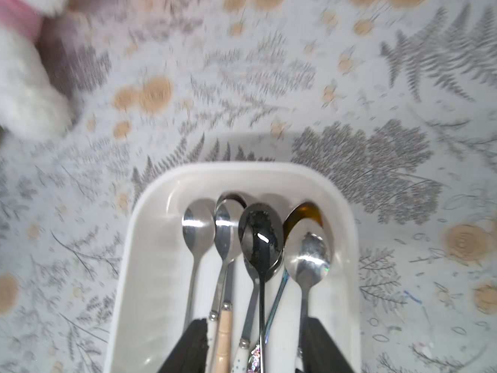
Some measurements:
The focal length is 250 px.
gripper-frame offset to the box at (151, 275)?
In the end effector's own frame, reaching the box at (151, 275) takes a move of 84 mm to the left, 60 mm down and 89 mm forward.

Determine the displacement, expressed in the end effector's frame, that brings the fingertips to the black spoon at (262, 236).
In the end effector's own frame, reaching the black spoon at (262, 236) takes a move of 5 mm to the right, 35 mm down and 103 mm forward.

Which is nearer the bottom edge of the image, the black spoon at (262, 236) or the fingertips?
The fingertips are closer to the bottom edge than the black spoon at (262, 236).

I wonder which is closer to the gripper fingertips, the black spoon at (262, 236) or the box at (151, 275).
Looking at the black spoon at (262, 236) and the box at (151, 275), the one closer to the robot's fingers is the black spoon.

